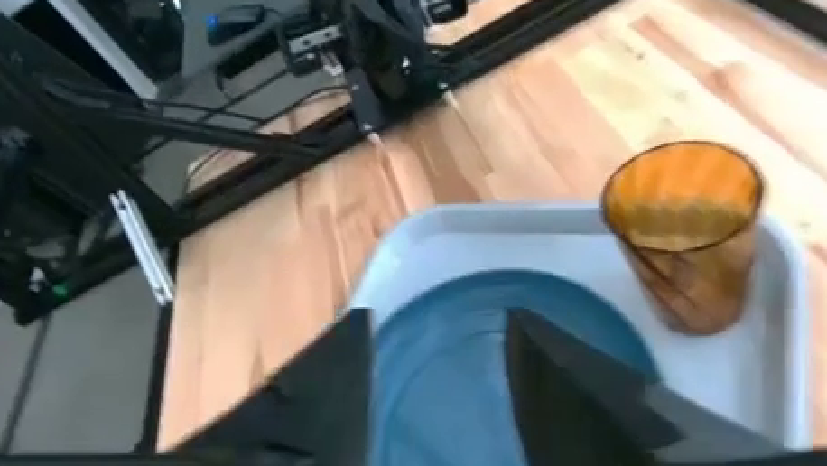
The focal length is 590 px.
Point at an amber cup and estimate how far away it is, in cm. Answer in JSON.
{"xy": [687, 190], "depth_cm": 39.3}
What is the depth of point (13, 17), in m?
3.095
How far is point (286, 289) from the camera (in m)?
0.645
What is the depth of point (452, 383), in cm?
47.3
